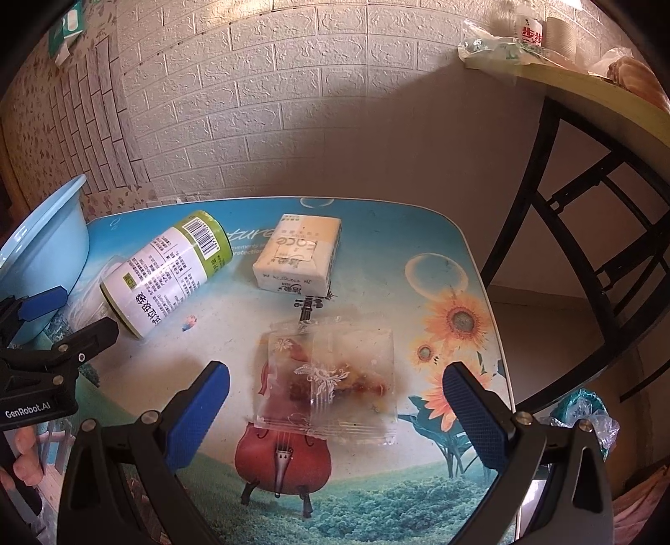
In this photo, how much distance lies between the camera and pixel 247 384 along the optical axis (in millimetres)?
126

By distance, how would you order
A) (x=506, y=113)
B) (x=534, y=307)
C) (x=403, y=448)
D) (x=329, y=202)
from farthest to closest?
(x=534, y=307) > (x=506, y=113) > (x=329, y=202) > (x=403, y=448)

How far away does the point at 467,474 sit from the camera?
0.088 meters

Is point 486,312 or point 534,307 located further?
point 534,307

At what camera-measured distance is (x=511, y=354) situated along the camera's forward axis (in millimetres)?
719

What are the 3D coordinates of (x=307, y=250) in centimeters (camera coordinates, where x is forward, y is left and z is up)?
(16.4, 1.8, 2.4)

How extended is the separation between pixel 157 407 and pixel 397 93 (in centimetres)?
61.2

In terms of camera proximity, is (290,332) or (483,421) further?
(290,332)

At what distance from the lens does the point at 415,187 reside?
0.578 metres

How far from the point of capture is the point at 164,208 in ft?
0.873

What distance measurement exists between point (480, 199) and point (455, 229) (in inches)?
18.14

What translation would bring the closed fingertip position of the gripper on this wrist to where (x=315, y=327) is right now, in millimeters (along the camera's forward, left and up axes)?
(16, 13, 14)

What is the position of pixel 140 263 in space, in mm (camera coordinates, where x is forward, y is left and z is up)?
(124, 120, 15)

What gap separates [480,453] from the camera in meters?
0.065

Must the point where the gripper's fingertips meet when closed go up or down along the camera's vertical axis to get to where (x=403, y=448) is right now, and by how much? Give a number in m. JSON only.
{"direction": "down", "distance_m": 0.040}

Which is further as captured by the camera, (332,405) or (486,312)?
(486,312)

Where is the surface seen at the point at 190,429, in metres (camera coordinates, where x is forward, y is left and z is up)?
(0.068, 0.050, -0.049)

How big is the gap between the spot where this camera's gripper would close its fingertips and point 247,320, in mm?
64

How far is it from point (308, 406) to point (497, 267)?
65.6cm

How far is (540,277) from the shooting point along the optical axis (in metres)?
0.716

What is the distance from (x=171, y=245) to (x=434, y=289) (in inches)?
7.06

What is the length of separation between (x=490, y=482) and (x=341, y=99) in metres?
0.622

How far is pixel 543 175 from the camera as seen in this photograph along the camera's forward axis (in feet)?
1.251

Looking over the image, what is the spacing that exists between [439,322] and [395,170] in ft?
1.668

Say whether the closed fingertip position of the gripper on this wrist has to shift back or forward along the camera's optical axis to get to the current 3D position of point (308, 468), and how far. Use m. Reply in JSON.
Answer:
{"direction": "back", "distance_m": 0.033}

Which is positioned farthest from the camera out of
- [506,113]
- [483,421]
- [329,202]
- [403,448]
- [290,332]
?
[506,113]

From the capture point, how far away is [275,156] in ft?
1.858
